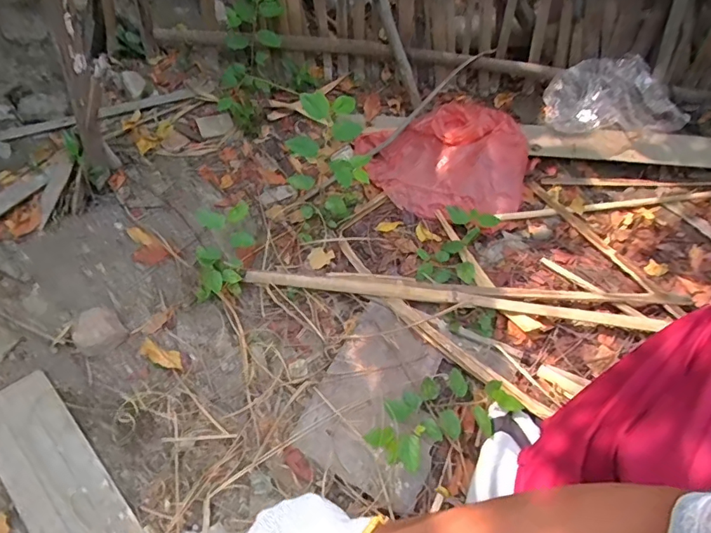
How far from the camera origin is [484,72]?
1.330m

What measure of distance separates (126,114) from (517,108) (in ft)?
3.299

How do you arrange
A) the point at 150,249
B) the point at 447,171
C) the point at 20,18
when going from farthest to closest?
1. the point at 20,18
2. the point at 447,171
3. the point at 150,249

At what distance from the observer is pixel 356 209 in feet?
3.616

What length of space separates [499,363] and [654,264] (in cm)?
44.4

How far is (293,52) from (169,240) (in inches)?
25.68

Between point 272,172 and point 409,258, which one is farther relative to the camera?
point 272,172

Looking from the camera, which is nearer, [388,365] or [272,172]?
[388,365]

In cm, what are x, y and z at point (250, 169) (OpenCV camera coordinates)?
(-25.0, -23.2, 118.4)

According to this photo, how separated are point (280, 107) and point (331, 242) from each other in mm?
460

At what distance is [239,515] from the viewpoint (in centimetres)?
70.2

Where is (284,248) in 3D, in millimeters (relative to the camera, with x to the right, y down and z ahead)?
(-147, -38, 1032)

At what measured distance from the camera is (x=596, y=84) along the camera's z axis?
1.160 meters

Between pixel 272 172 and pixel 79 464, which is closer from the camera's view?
pixel 79 464

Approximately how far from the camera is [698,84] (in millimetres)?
1306

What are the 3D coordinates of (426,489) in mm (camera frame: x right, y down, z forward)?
(106, 331, 739)

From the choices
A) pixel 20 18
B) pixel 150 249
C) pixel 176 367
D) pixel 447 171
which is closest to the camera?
pixel 176 367

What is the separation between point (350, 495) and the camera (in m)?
0.718

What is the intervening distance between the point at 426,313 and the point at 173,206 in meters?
0.589

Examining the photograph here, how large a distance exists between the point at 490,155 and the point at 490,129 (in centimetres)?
7.8

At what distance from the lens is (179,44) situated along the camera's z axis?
1.382 m

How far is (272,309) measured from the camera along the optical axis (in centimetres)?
93.1

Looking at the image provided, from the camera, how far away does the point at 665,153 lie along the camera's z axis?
1160 millimetres
